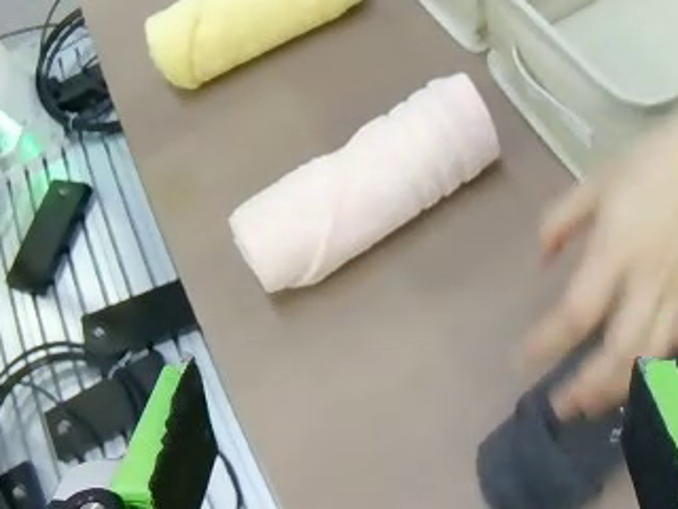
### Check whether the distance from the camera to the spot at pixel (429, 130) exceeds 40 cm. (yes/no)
yes

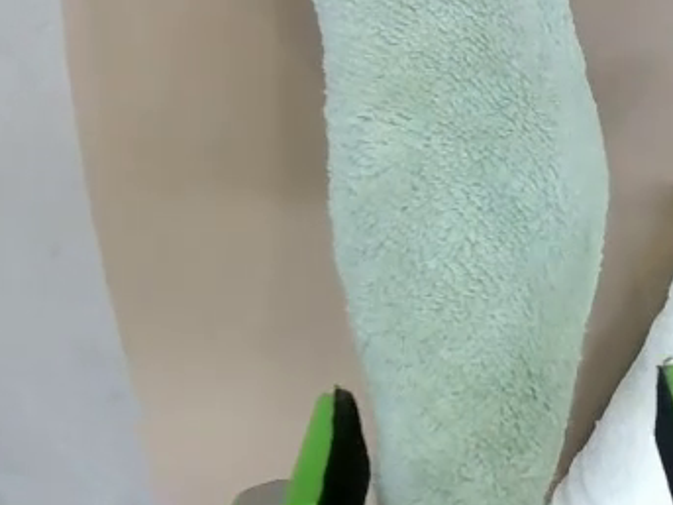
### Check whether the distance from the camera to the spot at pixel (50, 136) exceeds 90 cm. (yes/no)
yes

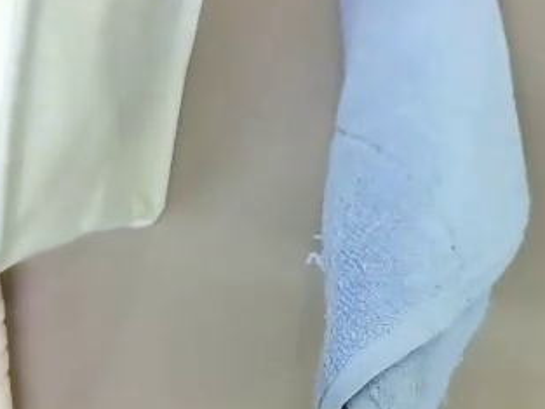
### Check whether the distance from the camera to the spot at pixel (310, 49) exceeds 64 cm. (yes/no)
no

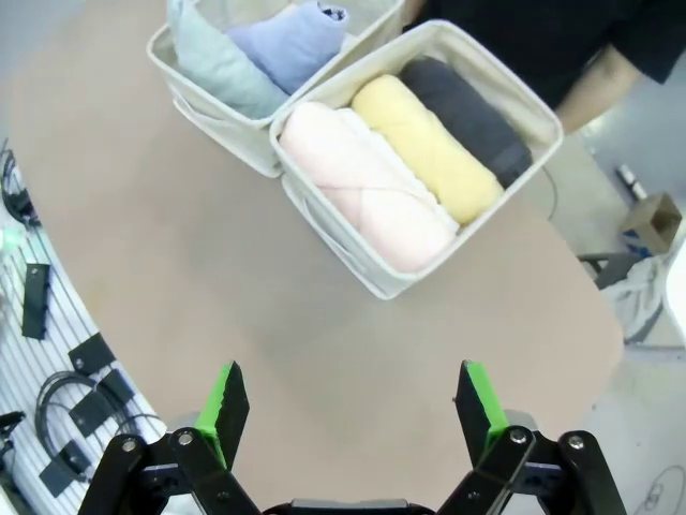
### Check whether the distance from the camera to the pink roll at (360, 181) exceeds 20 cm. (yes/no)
yes

